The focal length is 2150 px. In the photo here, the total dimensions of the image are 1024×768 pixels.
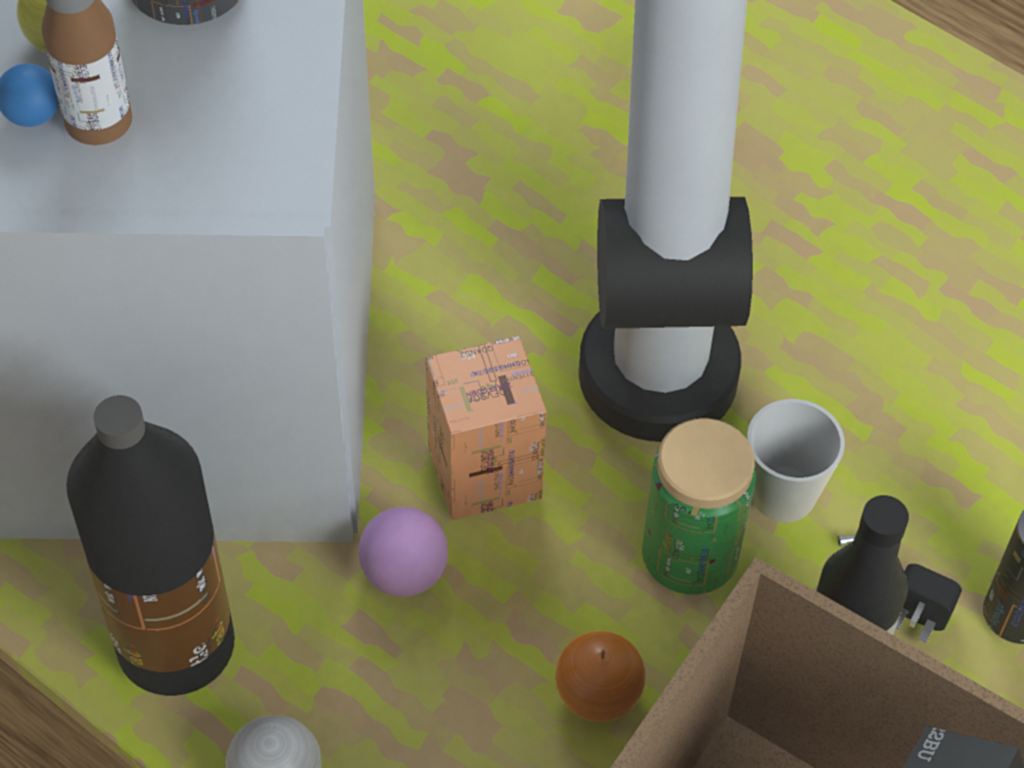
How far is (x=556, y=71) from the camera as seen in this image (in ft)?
6.268

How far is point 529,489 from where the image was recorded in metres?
1.649

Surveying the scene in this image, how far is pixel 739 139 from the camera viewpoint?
1870mm

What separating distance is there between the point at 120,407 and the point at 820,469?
57.6 cm

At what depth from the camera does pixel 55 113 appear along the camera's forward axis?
1375mm

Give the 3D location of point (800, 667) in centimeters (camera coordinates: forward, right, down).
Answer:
(144.5, 19.4, 19.1)

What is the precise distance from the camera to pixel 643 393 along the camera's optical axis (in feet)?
5.514

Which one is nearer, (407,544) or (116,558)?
(116,558)

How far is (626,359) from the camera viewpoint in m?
1.670

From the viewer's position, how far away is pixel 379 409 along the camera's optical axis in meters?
1.710

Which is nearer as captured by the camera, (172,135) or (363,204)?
(172,135)

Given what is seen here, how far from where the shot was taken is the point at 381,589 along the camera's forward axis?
158.9 centimetres

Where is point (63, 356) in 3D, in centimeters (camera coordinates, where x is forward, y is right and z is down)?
(143.4, -29.9, -1.8)

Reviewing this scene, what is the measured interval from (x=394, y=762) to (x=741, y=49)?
561mm

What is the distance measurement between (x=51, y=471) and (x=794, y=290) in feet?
2.055

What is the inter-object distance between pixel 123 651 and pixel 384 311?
382 millimetres

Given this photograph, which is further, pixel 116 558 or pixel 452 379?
pixel 452 379
